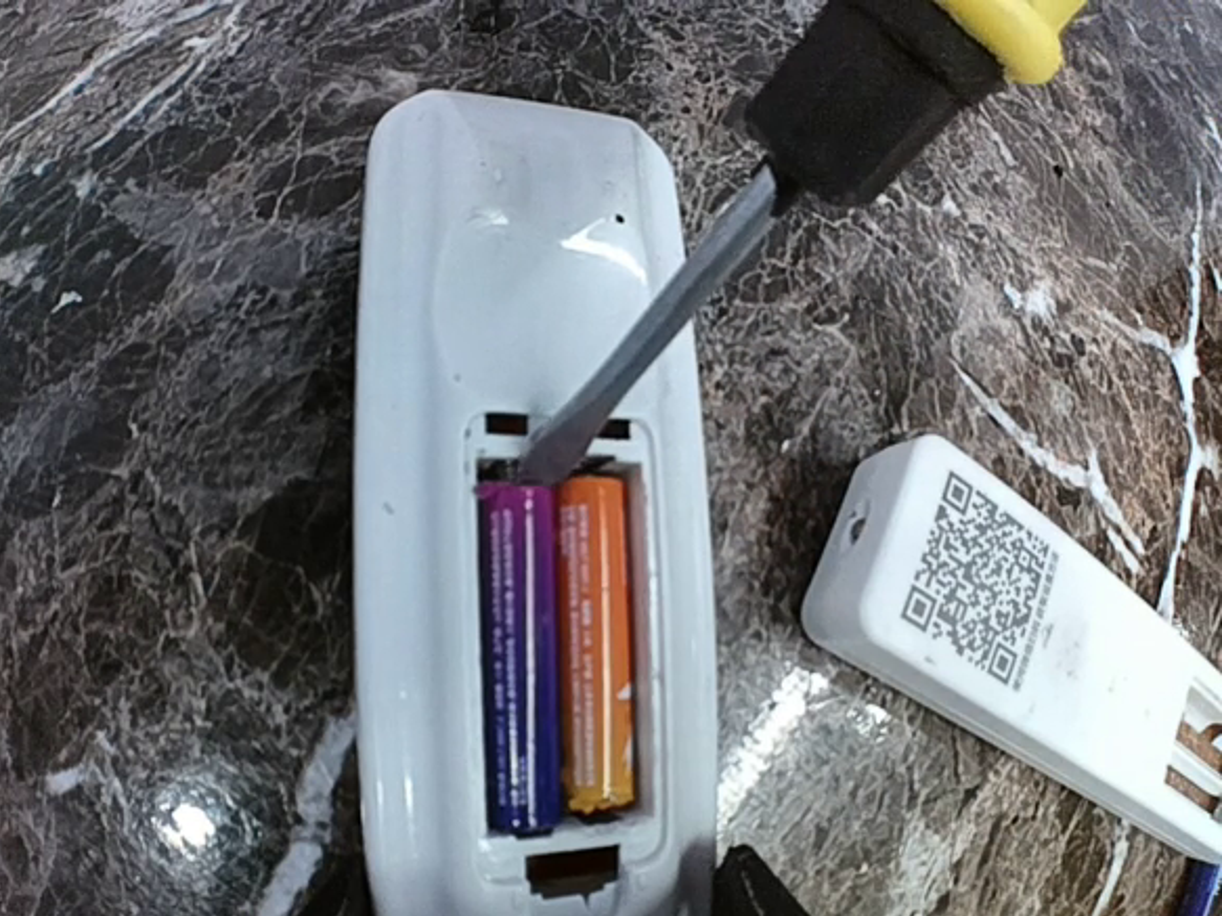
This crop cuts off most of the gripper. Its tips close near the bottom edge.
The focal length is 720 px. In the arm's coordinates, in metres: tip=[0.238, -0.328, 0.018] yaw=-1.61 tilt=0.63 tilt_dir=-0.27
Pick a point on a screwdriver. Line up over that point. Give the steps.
Screwdriver: at (879, 74)
Spot straight below the gripper: (550, 887)
Offset right in the image ≈ 0.014 m
Offset up in the image ≈ 0.074 m
Image right, in the arm's axes = (cos(yaw), sin(yaw)) = (cos(-1.61), sin(-1.61)) = (-0.039, -0.999)
Image up, in the arm's axes = (-sin(yaw), cos(yaw)) = (0.999, -0.039)
Move = offset right * image right + offset up * image up = 0.014 * (-0.039, -0.999) + 0.074 * (0.999, -0.039) = (0.073, -0.017) m
Target = tip + move = (0.238, -0.328) + (0.073, -0.017) = (0.311, -0.345) m
Length of the move = sqrt(0.073^2 + (-0.017)^2) = 0.075 m
Lined up before moving (within 0.02 m)? 0.075 >= 0.02, so no
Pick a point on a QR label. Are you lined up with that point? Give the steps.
QR label: at (982, 581)
Spot straight below the gripper: (550, 887)
Offset right in the image ≈ 0.065 m
Offset up in the image ≈ 0.041 m
Image right, in the arm's axes = (cos(yaw), sin(yaw)) = (cos(-1.61), sin(-1.61)) = (-0.039, -0.999)
Image up, in the arm's axes = (-sin(yaw), cos(yaw)) = (0.999, -0.039)
Move = offset right * image right + offset up * image up = 0.065 * (-0.039, -0.999) + 0.041 * (0.999, -0.039) = (0.038, -0.067) m
Target = tip + move = (0.238, -0.328) + (0.038, -0.067) = (0.276, -0.395) m
Length of the move = sqrt(0.038^2 + (-0.067)^2) = 0.077 m
Lined up (within 0.02 m)? 0.077 >= 0.02, so no
